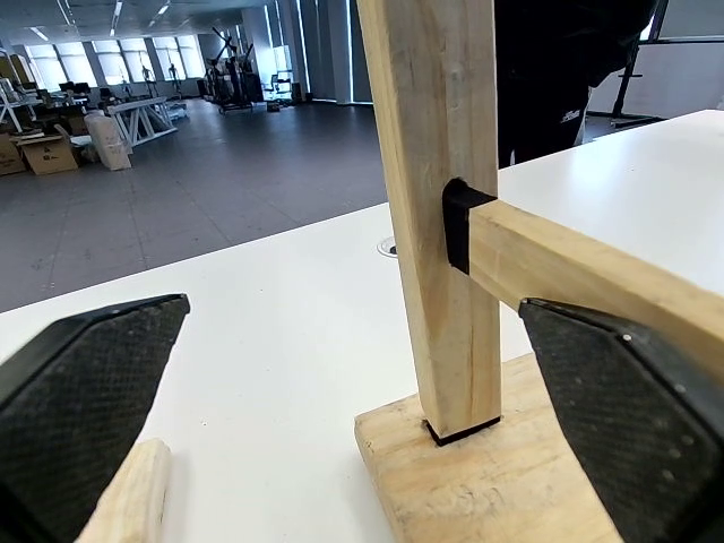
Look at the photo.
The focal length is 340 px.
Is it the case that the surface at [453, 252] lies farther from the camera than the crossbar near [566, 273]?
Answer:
Yes
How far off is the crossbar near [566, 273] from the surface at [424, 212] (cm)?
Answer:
6.0 cm
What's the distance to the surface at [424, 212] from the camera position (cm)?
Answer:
12.3 cm
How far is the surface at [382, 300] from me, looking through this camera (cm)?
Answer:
32.8 cm
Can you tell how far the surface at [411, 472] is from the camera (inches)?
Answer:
6.4 in
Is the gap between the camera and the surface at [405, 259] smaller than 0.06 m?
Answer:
No
